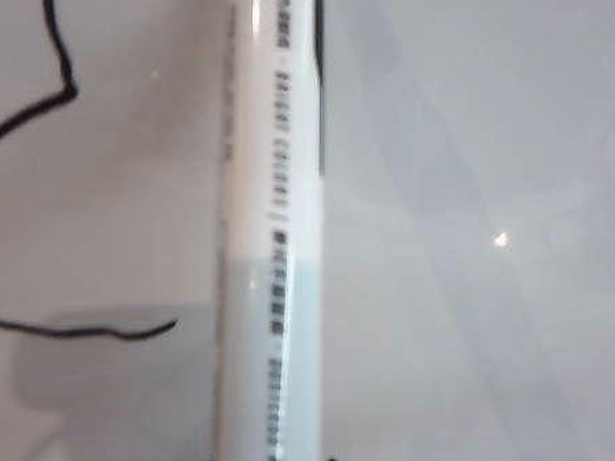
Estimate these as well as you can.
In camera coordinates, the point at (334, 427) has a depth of 7 inches.
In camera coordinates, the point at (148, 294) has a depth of 7 inches.
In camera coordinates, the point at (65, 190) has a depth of 6 inches.
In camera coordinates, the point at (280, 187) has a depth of 3 inches.
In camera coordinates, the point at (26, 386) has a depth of 8 inches.
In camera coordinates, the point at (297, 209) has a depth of 3 inches.
